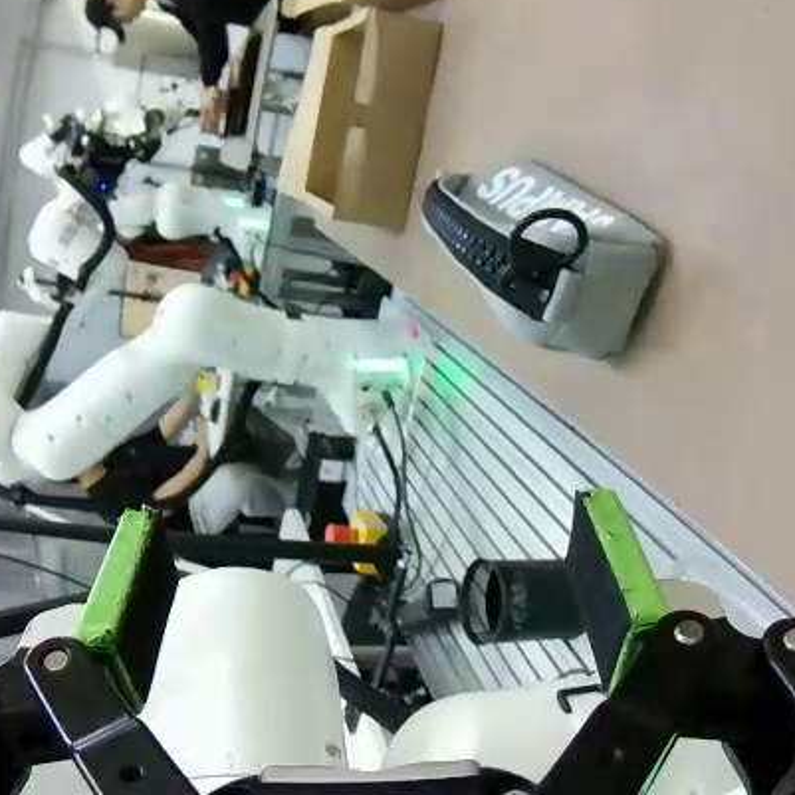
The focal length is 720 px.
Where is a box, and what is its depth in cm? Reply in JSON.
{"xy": [385, 42], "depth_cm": 74.1}
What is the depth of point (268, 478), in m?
3.254
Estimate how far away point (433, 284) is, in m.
0.711
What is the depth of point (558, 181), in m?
0.468
